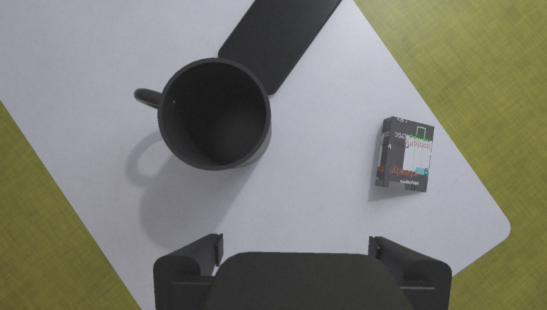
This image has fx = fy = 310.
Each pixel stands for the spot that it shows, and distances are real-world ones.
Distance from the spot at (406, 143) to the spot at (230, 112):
18 centimeters
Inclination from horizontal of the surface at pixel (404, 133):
24°
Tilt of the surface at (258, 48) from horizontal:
0°
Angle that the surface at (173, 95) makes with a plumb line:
0°
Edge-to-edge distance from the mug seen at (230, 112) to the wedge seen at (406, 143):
11 centimeters
